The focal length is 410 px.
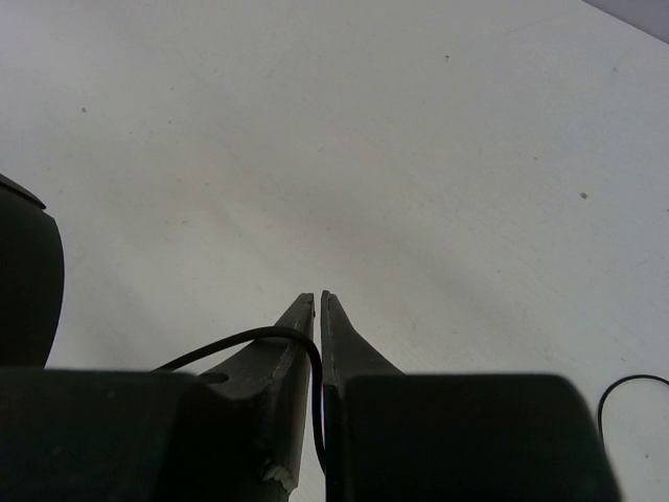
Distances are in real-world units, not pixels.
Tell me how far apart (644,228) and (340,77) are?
0.332 m

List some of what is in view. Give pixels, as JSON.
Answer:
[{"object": "cord", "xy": [246, 338]}]

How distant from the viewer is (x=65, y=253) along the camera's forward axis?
39.1 cm

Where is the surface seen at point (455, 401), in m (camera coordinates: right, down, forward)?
(0.010, 0.012, 0.034)

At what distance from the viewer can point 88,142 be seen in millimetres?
438

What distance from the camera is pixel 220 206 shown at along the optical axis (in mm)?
398

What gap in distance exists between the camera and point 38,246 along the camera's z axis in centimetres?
13.2

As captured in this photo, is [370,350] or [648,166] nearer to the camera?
[370,350]

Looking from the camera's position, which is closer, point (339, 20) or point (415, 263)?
point (415, 263)

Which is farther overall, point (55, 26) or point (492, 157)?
point (55, 26)

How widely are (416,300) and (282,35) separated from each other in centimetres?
35.0

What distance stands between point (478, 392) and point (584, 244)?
15.26 inches

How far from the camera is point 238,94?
0.449 meters

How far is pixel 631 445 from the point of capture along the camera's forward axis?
300 millimetres

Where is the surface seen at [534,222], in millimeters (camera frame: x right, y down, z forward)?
(182, -32, 370)

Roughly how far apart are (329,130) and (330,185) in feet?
0.218

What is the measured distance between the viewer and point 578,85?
0.423m

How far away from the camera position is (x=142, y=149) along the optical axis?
0.430 m
